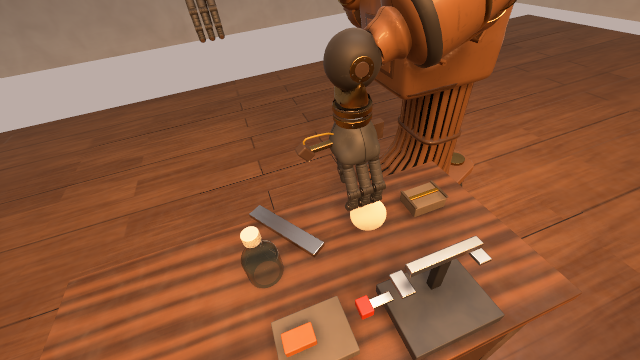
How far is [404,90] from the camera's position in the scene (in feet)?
2.83

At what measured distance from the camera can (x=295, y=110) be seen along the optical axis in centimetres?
256.0

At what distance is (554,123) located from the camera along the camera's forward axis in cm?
201.7

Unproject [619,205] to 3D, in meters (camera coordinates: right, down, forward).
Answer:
(1.594, 0.136, 1.425)

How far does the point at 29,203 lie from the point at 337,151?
8.462 feet

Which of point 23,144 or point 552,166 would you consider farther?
point 23,144

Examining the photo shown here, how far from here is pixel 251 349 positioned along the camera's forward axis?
0.44 meters

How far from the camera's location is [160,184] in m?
1.92

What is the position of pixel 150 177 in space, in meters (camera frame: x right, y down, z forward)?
(-1.264, -0.019, 1.996)

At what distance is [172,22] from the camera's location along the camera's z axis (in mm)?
4626

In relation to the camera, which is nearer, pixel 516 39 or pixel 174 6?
pixel 516 39

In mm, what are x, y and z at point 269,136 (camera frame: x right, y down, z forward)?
(-426, -367, 2261)

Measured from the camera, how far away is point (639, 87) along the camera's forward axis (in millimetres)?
2279

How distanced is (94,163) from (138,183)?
0.61 metres

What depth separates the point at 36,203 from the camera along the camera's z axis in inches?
74.73

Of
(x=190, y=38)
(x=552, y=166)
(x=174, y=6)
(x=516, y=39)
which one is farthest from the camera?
(x=190, y=38)

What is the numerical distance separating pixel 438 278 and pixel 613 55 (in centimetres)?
399.0

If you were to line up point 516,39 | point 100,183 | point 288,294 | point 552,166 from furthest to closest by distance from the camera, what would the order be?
point 516,39, point 100,183, point 552,166, point 288,294

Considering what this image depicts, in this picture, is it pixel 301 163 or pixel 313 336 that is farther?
pixel 301 163

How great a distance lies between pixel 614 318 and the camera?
41.12 inches

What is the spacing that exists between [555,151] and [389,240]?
190.3cm

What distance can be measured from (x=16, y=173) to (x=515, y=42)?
17.481 feet

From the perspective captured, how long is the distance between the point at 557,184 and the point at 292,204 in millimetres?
1573
